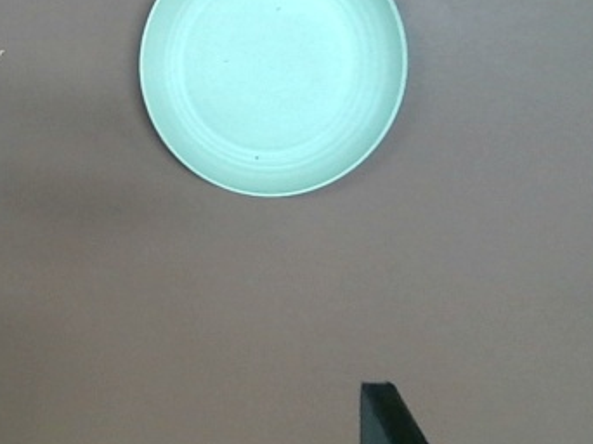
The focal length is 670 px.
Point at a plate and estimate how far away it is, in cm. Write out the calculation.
Position in the image: (274, 45)
Edge pixels: (141, 62), (406, 62)
Apparent size = 406 − 141 = 265 px
Actual size ≈ 22.6 cm
Distance from the camera = focal length × actual size ÷ apparent size = 670 × 22.6 ÷ 265 = 57.1 cm
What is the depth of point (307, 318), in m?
0.62
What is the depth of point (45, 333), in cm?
63.3
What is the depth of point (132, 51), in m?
0.59
